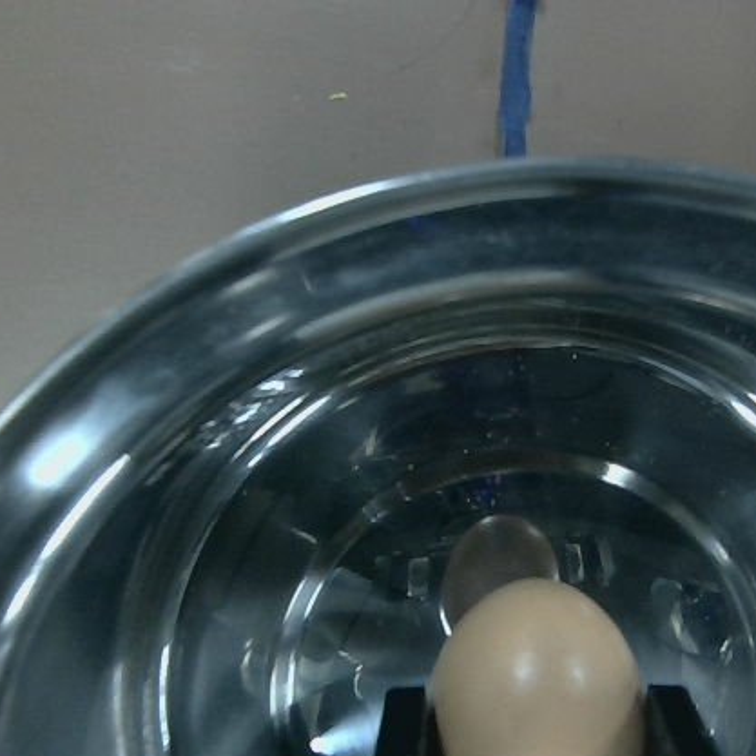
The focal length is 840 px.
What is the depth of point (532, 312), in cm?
18.1
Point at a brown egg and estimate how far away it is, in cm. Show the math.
Pixel: (533, 689)
Edge pixels: (437, 724), (642, 724)
Apparent span = 642 - 437 = 205 px
Actual span: about 3.7 cm
Depth = focal length * actual span / apparent span = 840 * 3.7 / 205 = 15.2 cm
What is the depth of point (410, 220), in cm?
15.5
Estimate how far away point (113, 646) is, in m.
0.177
